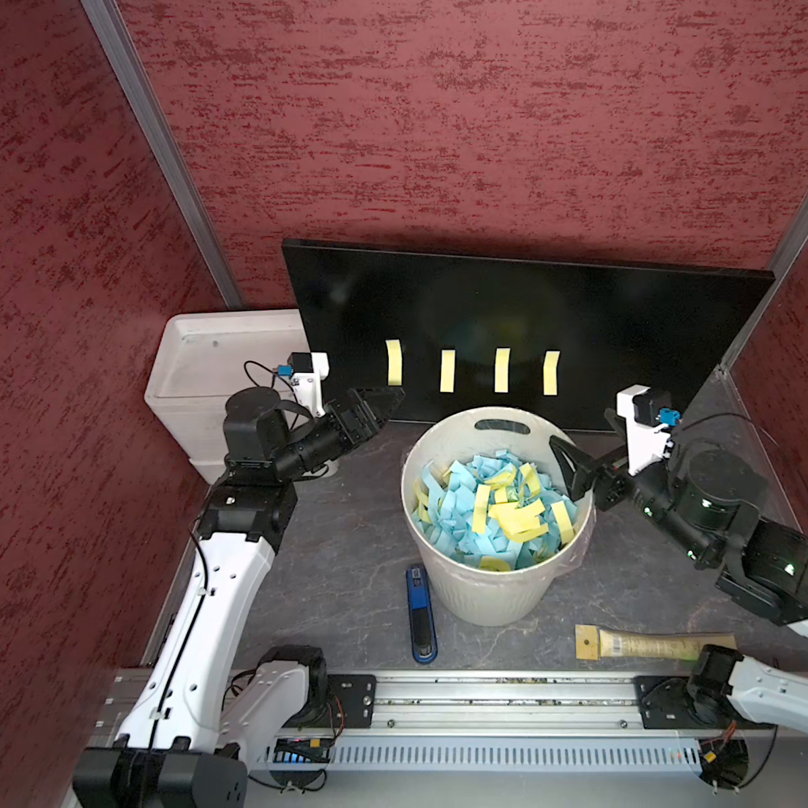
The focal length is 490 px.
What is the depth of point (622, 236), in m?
1.009
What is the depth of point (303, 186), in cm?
93.1
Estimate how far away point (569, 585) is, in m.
0.874
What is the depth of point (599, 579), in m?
0.883
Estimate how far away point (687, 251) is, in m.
1.041
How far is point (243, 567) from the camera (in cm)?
46.9
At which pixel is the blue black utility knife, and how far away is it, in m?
(419, 594), 0.830 m
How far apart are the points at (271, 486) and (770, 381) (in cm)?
106.8
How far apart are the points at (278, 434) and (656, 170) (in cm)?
80.9
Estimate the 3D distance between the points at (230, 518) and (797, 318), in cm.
110.0
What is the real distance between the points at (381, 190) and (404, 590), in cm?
74.2
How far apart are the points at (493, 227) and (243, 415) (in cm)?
66.6
